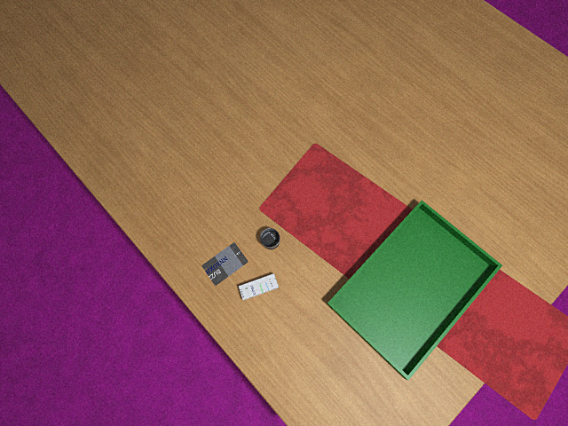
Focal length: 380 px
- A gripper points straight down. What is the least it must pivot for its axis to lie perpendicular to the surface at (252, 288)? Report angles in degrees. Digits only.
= 0
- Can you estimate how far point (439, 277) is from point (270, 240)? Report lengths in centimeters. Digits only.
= 36
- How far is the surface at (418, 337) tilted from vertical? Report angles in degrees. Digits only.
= 90
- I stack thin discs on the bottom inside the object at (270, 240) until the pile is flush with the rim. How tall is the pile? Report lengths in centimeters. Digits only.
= 2
